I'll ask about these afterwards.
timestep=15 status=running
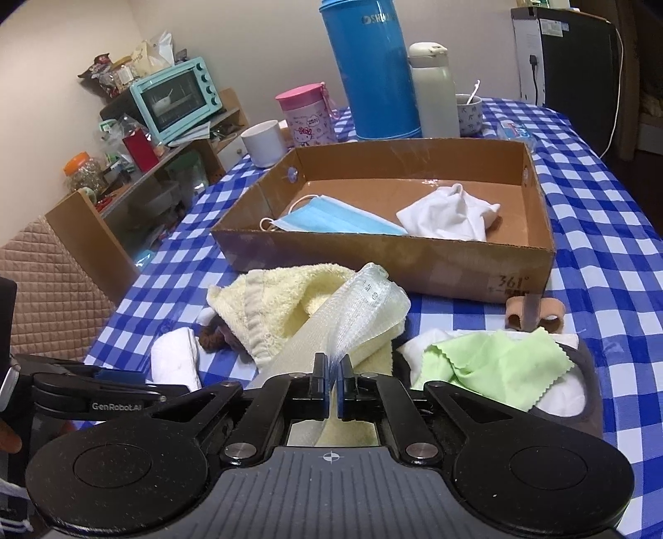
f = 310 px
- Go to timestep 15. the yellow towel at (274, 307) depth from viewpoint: 22.8 cm
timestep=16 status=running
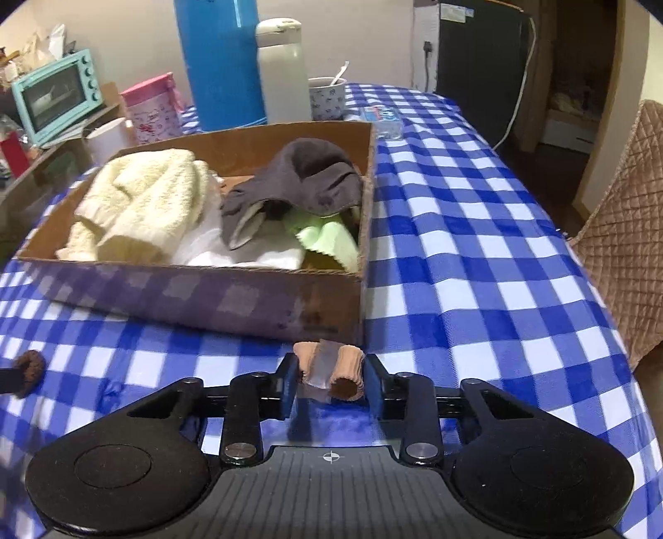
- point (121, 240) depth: 18.6 cm
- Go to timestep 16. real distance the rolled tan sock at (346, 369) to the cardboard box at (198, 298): 9.9 cm
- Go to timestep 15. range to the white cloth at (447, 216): 26.9 cm
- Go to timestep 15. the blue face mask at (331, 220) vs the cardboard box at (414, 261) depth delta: 14.0 cm
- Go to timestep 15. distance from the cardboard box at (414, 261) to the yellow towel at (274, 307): 11.6 cm
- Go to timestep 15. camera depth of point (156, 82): 84.7 cm
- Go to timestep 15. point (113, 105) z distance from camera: 82.1 cm
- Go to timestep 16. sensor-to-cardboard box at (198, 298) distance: 17.2 cm
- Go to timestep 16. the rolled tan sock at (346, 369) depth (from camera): 12.7 cm
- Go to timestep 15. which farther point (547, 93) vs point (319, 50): point (319, 50)
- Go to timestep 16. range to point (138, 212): 20.6 cm
